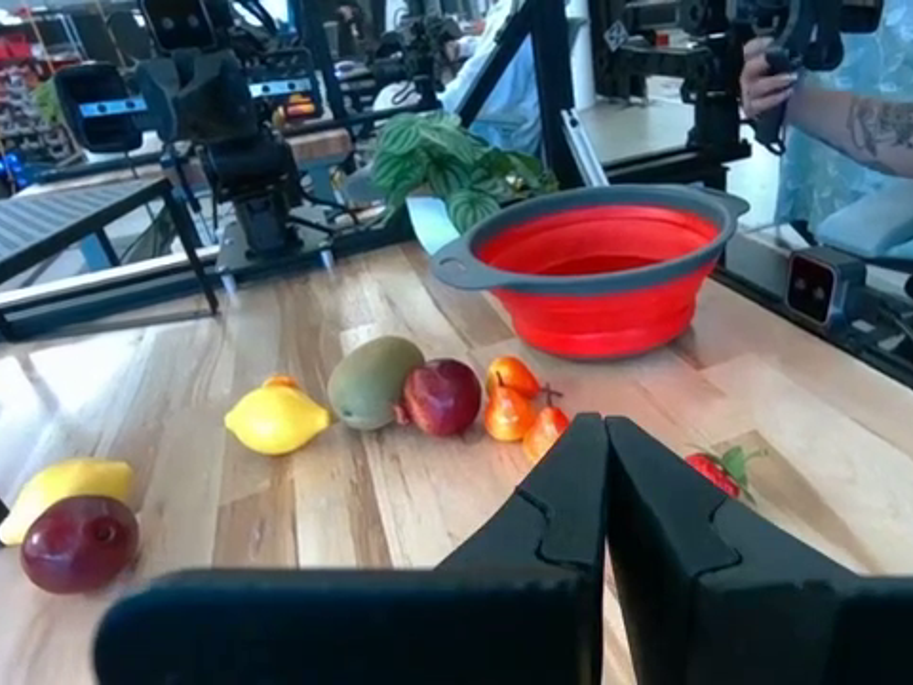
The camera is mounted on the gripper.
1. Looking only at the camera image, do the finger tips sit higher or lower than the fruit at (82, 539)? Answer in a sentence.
The finger tips are higher in the camera image.
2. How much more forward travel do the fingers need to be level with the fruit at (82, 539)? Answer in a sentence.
The along-axis distance from the fingertips to the fruit at (82, 539) works out to 155 mm.
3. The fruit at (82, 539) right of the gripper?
no
